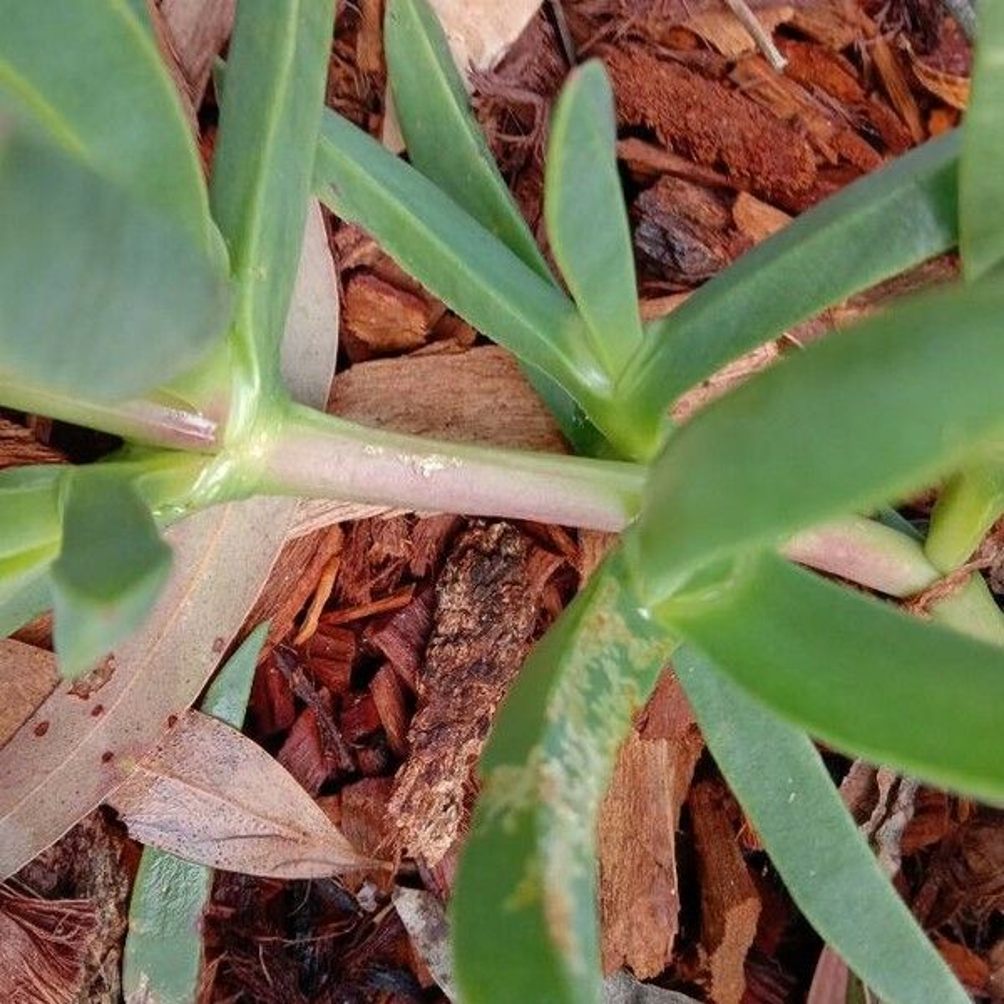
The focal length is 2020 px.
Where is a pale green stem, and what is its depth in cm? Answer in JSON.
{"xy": [442, 476], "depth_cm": 25.7}
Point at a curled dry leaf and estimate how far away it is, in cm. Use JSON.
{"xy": [228, 805], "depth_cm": 29.3}
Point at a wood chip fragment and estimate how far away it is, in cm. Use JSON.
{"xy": [464, 683], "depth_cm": 29.7}
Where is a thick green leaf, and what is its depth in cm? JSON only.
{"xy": [549, 804], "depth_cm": 21.0}
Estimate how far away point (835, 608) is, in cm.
22.8
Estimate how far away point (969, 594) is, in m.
0.29
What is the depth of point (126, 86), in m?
0.22
